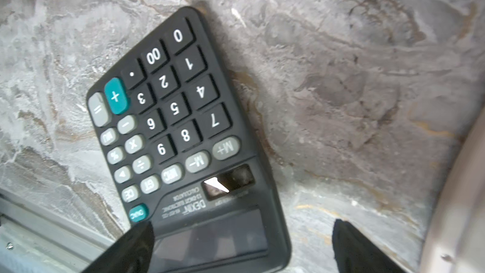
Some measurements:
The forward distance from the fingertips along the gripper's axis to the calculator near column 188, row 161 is 1.5 in.
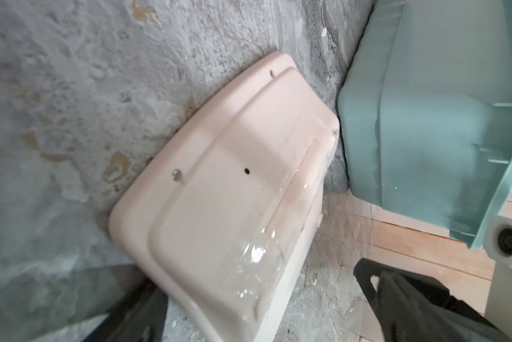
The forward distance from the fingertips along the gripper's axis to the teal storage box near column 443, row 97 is 4.9 in.
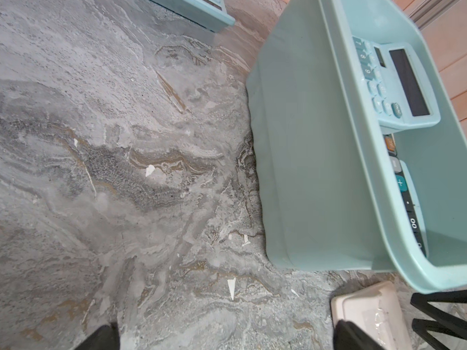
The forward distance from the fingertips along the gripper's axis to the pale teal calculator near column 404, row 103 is 8.4 in.
